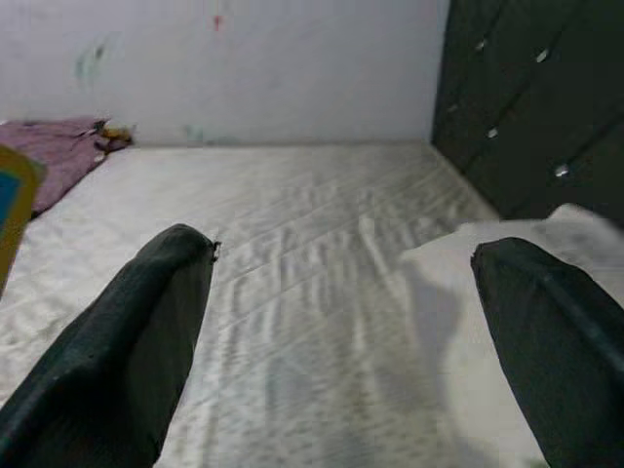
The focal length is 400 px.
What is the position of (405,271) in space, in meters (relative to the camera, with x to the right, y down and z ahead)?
(0.150, 0.067, 0.650)

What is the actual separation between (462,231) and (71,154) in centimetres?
119.9

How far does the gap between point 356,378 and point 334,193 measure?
1.925ft

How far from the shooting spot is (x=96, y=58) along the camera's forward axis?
1281mm

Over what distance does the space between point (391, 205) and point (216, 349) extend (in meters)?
0.580

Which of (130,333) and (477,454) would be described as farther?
(477,454)

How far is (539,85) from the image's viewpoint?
77.4 cm

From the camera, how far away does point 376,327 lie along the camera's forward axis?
649mm

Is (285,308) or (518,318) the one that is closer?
(518,318)

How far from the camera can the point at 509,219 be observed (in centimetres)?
89.0

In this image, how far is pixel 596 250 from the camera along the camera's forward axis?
538 millimetres

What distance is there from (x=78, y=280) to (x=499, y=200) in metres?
0.916

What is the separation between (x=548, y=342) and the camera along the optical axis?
2.88 inches

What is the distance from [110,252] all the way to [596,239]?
87.7cm

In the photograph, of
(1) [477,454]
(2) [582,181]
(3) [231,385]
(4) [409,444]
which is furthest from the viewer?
(2) [582,181]

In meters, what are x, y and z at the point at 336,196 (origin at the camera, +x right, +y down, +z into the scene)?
(0.062, -0.090, 1.050)

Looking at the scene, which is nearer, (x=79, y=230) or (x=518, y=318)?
(x=518, y=318)

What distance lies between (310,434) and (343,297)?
0.863 ft

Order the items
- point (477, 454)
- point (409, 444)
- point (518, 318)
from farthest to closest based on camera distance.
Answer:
point (409, 444) → point (477, 454) → point (518, 318)

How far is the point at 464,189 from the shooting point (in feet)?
3.509

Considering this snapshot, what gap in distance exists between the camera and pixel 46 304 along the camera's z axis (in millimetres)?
700

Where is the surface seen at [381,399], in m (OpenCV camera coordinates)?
(0.092, 0.227, 0.535)

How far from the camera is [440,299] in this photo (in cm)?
53.7
